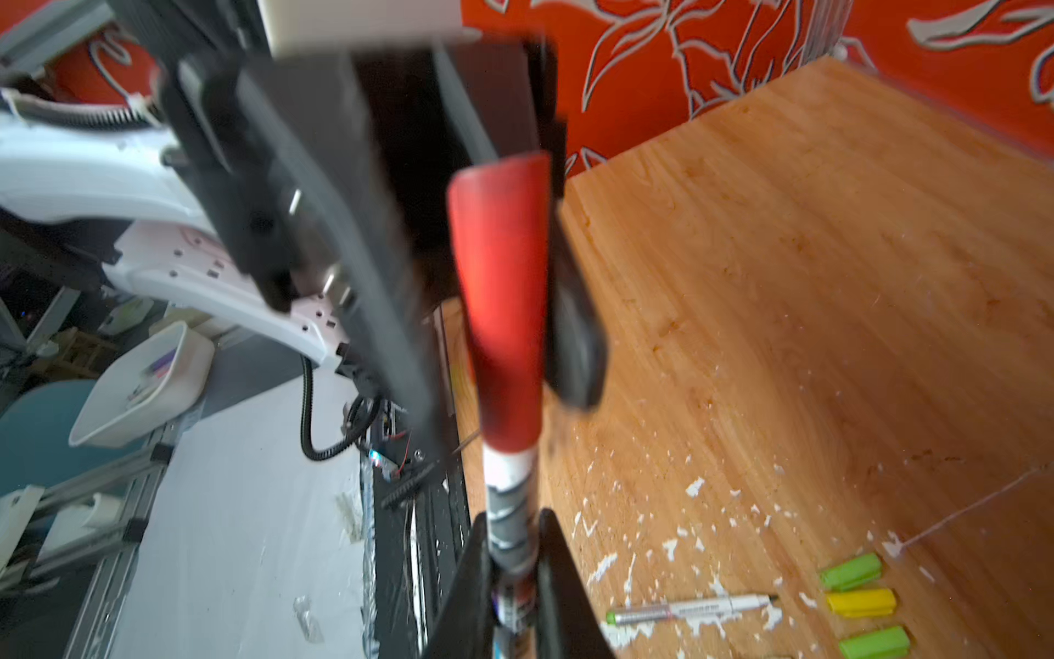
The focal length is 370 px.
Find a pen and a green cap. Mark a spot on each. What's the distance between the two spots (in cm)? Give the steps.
Pen: at (719, 605), depth: about 30.0 cm
Green cap: at (862, 570), depth: about 28.3 cm
Offset across the image: about 10.7 cm
Depth offset = 30.0 - 28.3 = 1.7 cm
Total distance = sqrt(offset across the image^2 + depth offset^2) = sqrt(10.7^2 + 1.7^2) = 10.8 cm
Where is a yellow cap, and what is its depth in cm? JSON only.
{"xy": [862, 602], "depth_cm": 27.5}
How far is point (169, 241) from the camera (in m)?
0.310
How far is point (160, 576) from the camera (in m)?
0.496
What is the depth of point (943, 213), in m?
0.408
